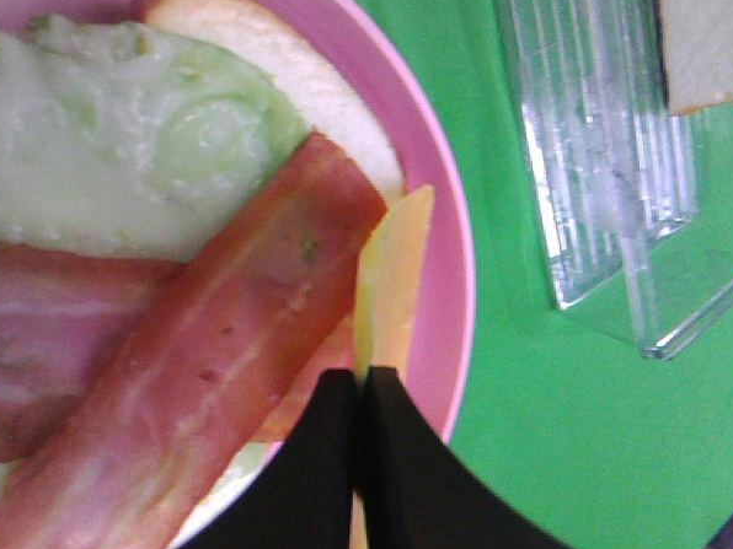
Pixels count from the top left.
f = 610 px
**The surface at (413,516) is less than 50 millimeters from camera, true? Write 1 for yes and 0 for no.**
0

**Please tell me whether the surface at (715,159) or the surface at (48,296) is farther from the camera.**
surface at (715,159)

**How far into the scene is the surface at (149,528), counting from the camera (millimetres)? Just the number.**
149

